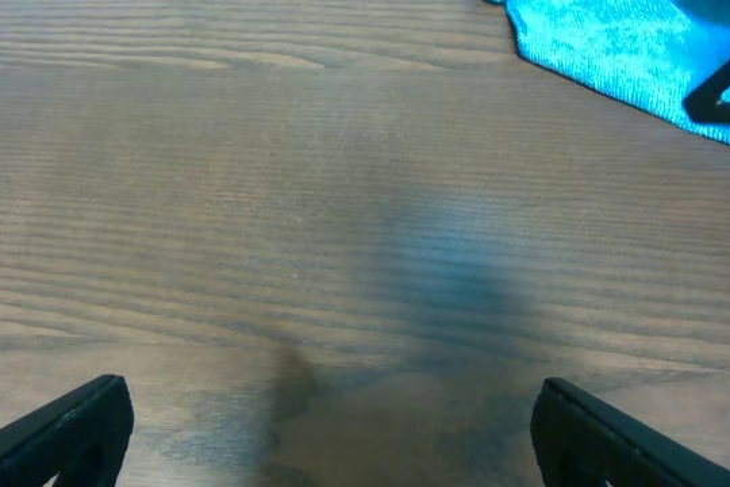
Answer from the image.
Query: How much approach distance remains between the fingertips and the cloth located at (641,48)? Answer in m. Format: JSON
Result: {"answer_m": 0.221}
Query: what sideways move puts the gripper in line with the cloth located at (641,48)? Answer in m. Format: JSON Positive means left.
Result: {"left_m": -0.191}
